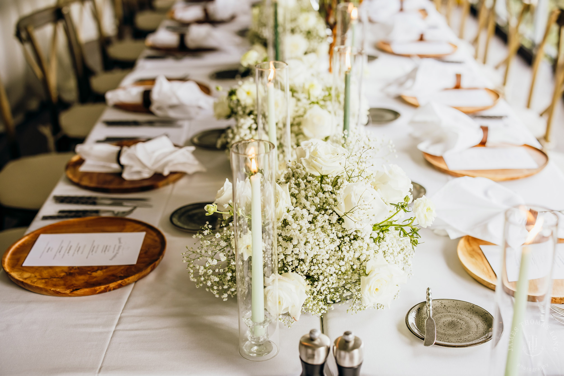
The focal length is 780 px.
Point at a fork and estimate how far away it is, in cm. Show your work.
Location: (86, 214)
Edge pixels: (41, 217), (136, 207)
Size in pixels = √((136 − 41)² + (217 − 207)²) = 96 px
Real size ≈ 21.7 cm
Depth = focal length × real size / size in pixels = 780 × 21.7 / 96 = 176.3 cm
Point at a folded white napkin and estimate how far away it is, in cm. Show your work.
Location: (140, 158)
Edge pixels: (75, 150), (203, 166)
Size in pixels = √((203 − 75)² + (166 − 150)²) = 129 px
Real size ≈ 31.7 cm
Depth = focal length × real size / size in pixels = 780 × 31.7 / 129 = 191.7 cm
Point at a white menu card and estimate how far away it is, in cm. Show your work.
Location: (86, 249)
Edge pixels: (27, 253), (141, 244)
Size in pixels = √((141 − 27)² + (253 − 244)²) = 114 px
Real size ≈ 23.8 cm
Depth = focal length × real size / size in pixels = 780 × 23.8 / 114 = 162.8 cm
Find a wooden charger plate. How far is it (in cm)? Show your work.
Location: (494, 173)
Edge pixels: (433, 166), (546, 165)
Size in pixels = √((546 − 433)² + (166 − 165)²) = 113 px
Real size ≈ 26.8 cm
Depth = focal length × real size / size in pixels = 780 × 26.8 / 113 = 185.0 cm
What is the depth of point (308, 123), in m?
1.775
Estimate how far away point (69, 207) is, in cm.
181.8
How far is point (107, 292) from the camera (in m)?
1.523
